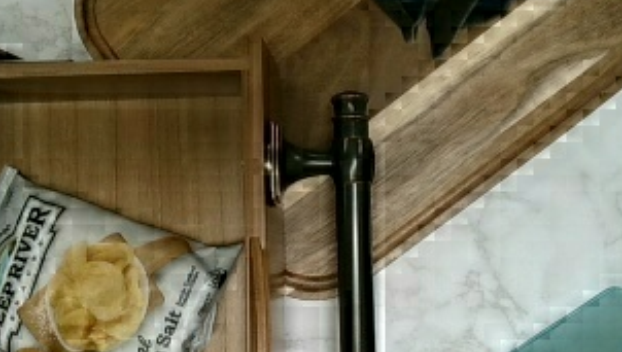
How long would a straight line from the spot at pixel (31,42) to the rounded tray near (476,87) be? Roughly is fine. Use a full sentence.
The distance of the spot at pixel (31,42) from the rounded tray near (476,87) is about 34 cm.
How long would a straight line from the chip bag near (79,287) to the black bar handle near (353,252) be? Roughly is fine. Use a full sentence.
The distance of the chip bag near (79,287) from the black bar handle near (353,252) is about 17 cm.
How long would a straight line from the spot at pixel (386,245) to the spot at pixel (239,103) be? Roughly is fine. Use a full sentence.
The distance of the spot at pixel (386,245) from the spot at pixel (239,103) is about 14 cm.
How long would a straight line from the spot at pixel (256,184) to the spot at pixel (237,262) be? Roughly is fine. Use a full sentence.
The distance of the spot at pixel (256,184) from the spot at pixel (237,262) is about 8 cm.
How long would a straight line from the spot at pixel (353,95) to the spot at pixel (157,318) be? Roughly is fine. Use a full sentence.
The distance of the spot at pixel (353,95) from the spot at pixel (157,318) is about 18 cm.
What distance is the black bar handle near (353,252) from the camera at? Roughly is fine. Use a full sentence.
The black bar handle near (353,252) lies at roughly 39 cm from the camera.
